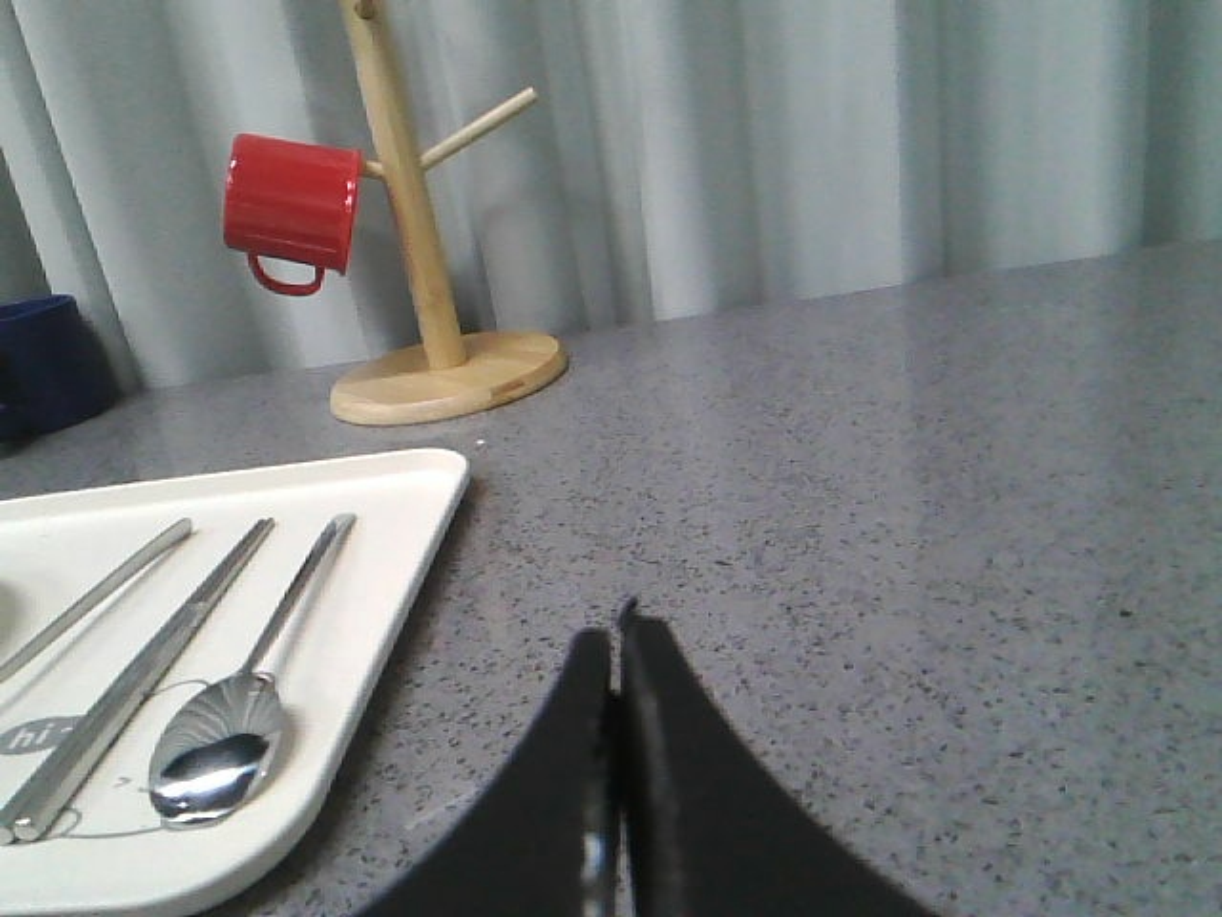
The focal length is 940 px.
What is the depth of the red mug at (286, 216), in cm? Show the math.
Real size ~ 6.7 cm
Edge pixels: (223, 207), (352, 227)
Size in the image = sqrt((352 - 223)**2 + (227 - 207)**2) = 131 px
Distance from the camera = focal length * real size / size in the image = 940 * 6.7 / 131 = 48.1 cm
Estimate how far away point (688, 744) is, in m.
0.084
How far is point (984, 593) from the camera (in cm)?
29.8
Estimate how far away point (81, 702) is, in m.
0.318
